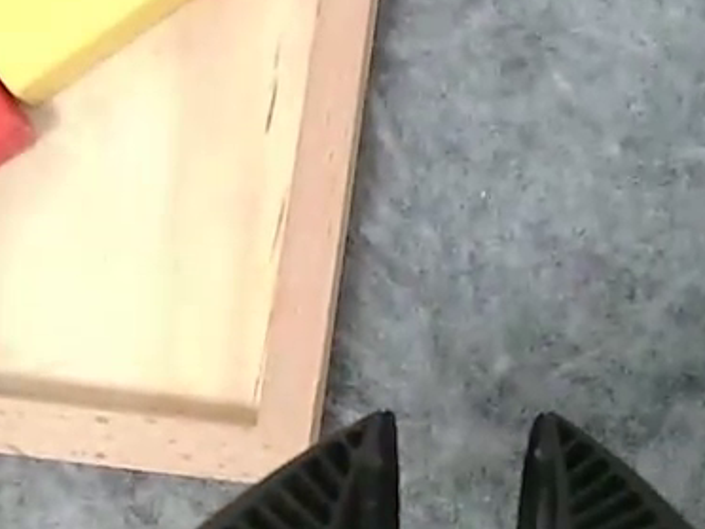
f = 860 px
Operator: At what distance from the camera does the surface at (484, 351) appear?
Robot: The depth is 0.160 m.
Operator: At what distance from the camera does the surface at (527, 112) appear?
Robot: The depth is 0.165 m.
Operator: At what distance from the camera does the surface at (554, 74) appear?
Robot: The depth is 0.165 m.
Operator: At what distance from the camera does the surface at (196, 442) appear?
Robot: The depth is 0.153 m.
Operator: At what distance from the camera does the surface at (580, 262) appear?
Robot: The depth is 0.161 m.
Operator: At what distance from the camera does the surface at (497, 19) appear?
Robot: The depth is 0.167 m.
